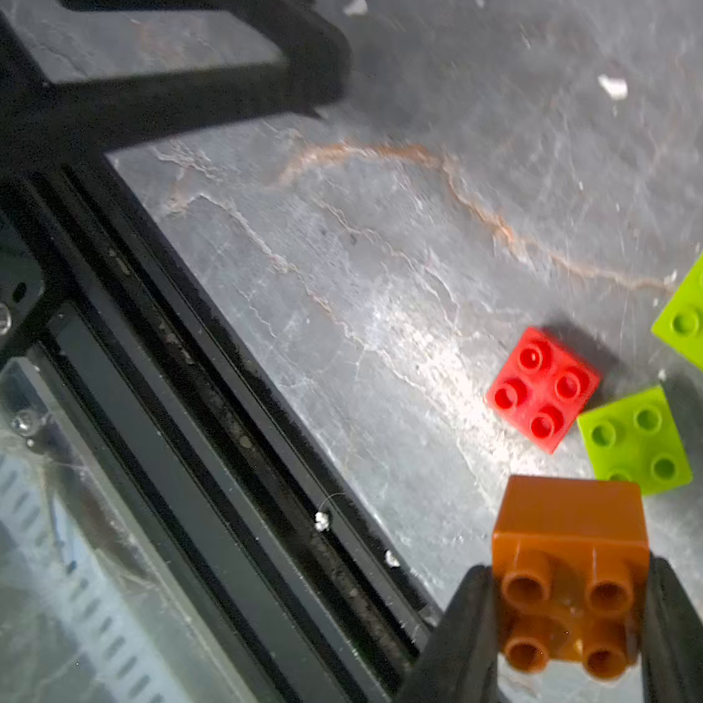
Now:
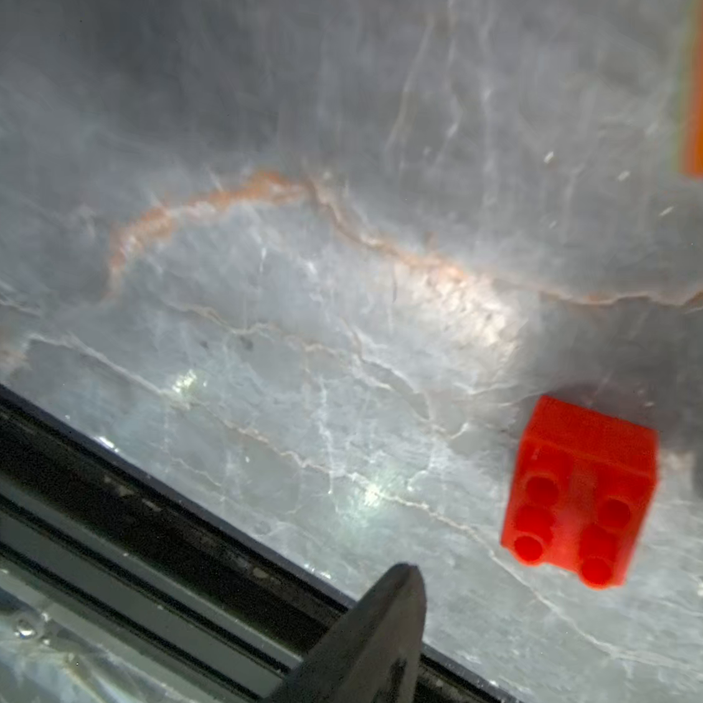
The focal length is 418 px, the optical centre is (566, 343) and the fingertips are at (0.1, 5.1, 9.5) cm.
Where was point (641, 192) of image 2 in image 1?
[624, 218]
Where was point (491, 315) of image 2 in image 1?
[519, 264]
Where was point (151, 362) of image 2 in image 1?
[277, 234]
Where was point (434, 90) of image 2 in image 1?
[531, 135]
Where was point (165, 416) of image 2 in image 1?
[263, 274]
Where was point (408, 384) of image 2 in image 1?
[449, 294]
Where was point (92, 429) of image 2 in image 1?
[200, 269]
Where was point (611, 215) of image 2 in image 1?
[605, 226]
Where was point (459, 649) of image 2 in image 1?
[398, 529]
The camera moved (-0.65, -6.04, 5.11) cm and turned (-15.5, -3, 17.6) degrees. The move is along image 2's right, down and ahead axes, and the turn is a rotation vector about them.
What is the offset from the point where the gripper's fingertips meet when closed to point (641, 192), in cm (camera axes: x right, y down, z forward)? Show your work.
In image 1: (624, 218)
Lens distortion: small
Without the rotation = (624, 218) rotated by (15.5, 3, -17.6) degrees = (590, 63)
Parallax in y = 63 - 192 = -129 px
Pixels from centre = 63 - 343 = -280 px
Depth = (focal length * move down - pixels from centre * move ahead) / parallax = (418 * (-6.04) - (-280) * 5.11) / (-129) = (-2524.72 - (-1430.8)) / (-129) = -1093.92 / (-129) = 8.5 cm
Right of the camera: about 1.5 cm
Down from the camera: about -2.9 cm
Offset = (right, down, depth) - fingertips = (1.5, -2.9, 8.5) - (0.1, 5.1, 9.5) = (1.4, -8.0, -1.0) cm
If I closed now, would that point be between the fingertips? no
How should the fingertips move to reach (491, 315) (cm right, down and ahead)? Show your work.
In image 1: (519, 264)
Lens distortion: small
Without the rotation = (519, 264) rotated by (15.5, 3, -17.6) degrees = (496, 157)
Parallax in y = 157 - 315 = -158 px
Pixels from centre = 157 - 343 = -186 px
Depth = (focal length * move down - pixels from centre * move ahead) / parallax = (418 * (-6.04) - (-186) * 5.11) / (-158) = (-2524.72 - (-950.46)) / (-158) = -1574.26 / (-158) = 10.0 cm
Right of the camera = (x - centre x) * depth / focal length = (491 - 566) * 10.0 / 418 = -1.8 cm
Down from the camera = (y - centre y) * depth / focal length = (315 - 343) * 10.0 / 418 = -0.7 cm
Offset = (right, down, depth) - fingertips = (-1.8, -0.7, 10.0) - (0.1, 5.1, 9.5) = (-1.9, -5.8, 0.5) cm
If I closed now, would that point be between the fingertips? no
